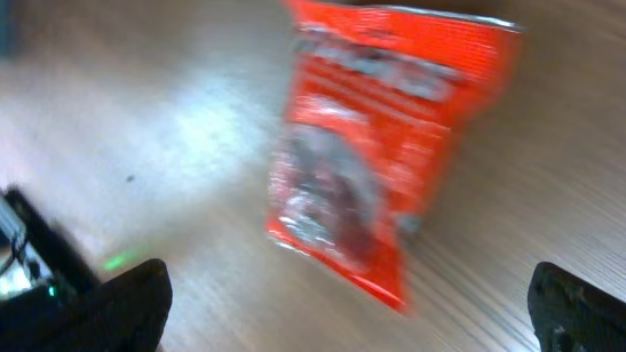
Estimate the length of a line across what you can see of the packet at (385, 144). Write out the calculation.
Actual size ≈ 15.4 cm
Edge pixels: (367, 290), (403, 6)
Size in the image = sqrt((403 - 367)^2 + (290 - 6)^2) = 286 px
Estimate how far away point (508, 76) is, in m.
0.177
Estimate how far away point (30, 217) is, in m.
0.517
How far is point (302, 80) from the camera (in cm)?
21.0
